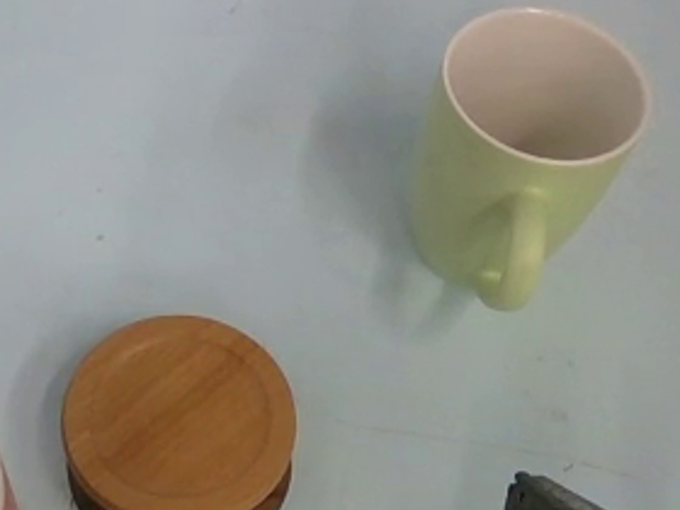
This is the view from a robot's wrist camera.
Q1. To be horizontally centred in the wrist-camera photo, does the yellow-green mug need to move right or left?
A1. left

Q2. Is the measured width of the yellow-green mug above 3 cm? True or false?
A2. true

